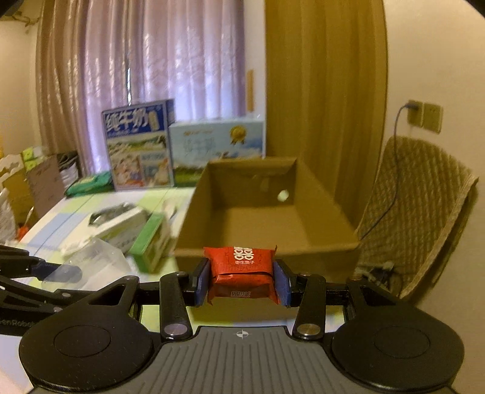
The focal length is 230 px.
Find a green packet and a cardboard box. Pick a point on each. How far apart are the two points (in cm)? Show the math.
Green packet: pixel (100, 182), depth ≈ 65.8 cm
Cardboard box: pixel (197, 142), depth ≈ 62.4 cm
Difference in the image plane ≈ 36.7 cm
Depth difference = 65.8 − 62.4 = 3.4 cm
Distance = √(difference in the image plane² + depth difference²) = √(36.7² + 3.4²) = 36.9 cm
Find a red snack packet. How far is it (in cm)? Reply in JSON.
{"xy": [241, 271], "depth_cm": 13.1}
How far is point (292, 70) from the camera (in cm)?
64.7
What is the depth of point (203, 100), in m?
1.404
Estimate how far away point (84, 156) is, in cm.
144.0
